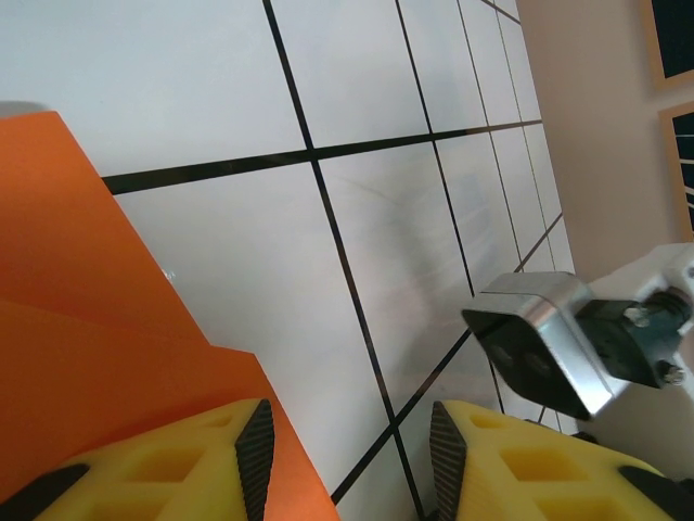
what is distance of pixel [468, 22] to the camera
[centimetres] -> 29.8 cm
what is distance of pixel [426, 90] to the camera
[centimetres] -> 22.3 cm
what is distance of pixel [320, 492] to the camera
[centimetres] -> 12.0 cm
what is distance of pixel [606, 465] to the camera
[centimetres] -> 6.4 cm
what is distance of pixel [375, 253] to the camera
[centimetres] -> 16.3 cm
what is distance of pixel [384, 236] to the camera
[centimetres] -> 17.0 cm
